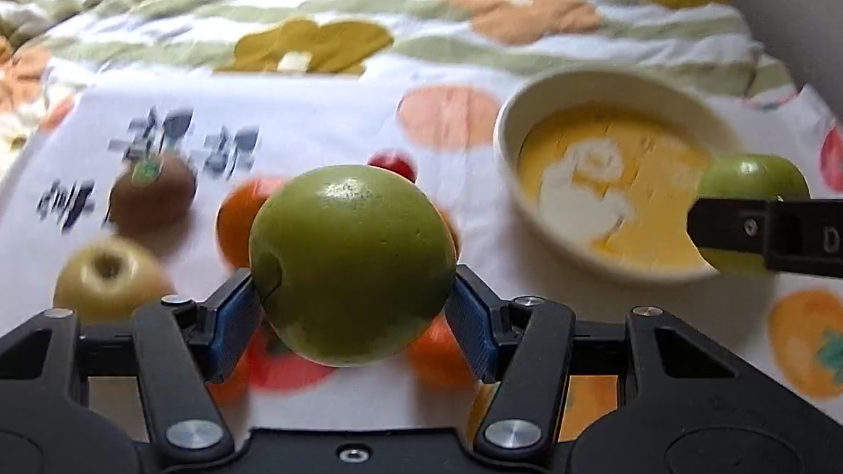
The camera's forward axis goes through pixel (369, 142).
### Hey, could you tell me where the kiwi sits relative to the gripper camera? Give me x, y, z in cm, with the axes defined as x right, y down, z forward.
(-13.2, 2.5, 33.5)

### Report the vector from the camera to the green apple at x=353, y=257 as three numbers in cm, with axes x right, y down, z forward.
(0.0, 2.2, 11.8)

